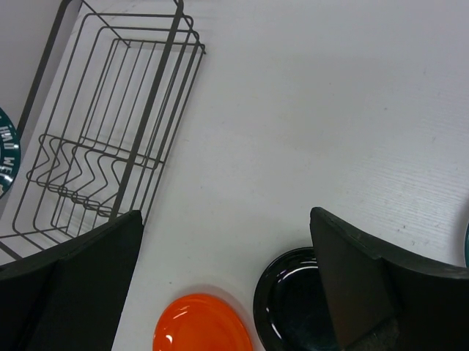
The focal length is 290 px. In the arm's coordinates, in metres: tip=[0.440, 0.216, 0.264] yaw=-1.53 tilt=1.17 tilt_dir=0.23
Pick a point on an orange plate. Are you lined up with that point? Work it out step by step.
Orange plate: at (199, 322)
Going straight down, the gripper lands at: (308, 236)
Error right in the picture ≈ -0.150 m
Error up in the picture ≈ -0.108 m
Picture right, in the arm's axes = (cos(yaw), sin(yaw)) = (cos(-1.53), sin(-1.53)) = (0.041, -0.999)
Picture up, in the arm's axes = (-sin(yaw), cos(yaw)) = (0.999, 0.041)
Move = error right × picture right + error up × picture up = -0.150 × (0.041, -0.999) + (-0.108) × (0.999, 0.041) = (-0.114, 0.145) m
Target = tip + move = (0.440, 0.216) + (-0.114, 0.145) = (0.326, 0.361) m
Length of the move = √((-0.114)² + 0.145²) = 0.184 m
Lined up (within 0.02 m)? 0.184 ≥ 0.02, so no
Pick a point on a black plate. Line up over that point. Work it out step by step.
Black plate: at (292, 318)
Going straight down, the gripper lands at: (308, 236)
Error right in the picture ≈ -0.025 m
Error up in the picture ≈ -0.095 m
Picture right, in the arm's axes = (cos(yaw), sin(yaw)) = (cos(-1.53), sin(-1.53)) = (0.041, -0.999)
Picture up, in the arm's axes = (-sin(yaw), cos(yaw)) = (0.999, 0.041)
Move = error right × picture right + error up × picture up = -0.025 × (0.041, -0.999) + (-0.095) × (0.999, 0.041) = (-0.096, 0.021) m
Target = tip + move = (0.440, 0.216) + (-0.096, 0.021) = (0.344, 0.237) m
Length of the move = √((-0.096)² + 0.021²) = 0.098 m
Lined up before moving (within 0.02 m)? 0.098 ≥ 0.02, so no
